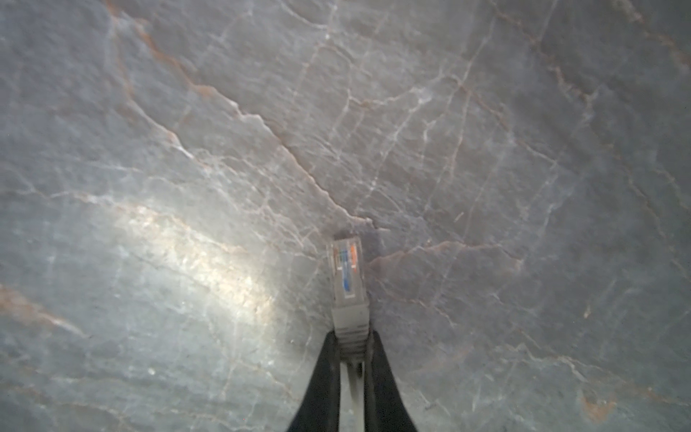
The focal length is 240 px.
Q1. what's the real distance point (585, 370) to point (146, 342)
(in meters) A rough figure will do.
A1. 0.18 m.

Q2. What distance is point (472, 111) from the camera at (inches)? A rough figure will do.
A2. 3 in.

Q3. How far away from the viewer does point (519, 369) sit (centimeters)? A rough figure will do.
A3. 10 cm.

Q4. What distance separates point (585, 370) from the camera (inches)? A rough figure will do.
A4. 4 in.

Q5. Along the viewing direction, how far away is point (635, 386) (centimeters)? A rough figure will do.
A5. 11 cm.

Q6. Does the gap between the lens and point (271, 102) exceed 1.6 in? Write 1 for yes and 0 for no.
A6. 1

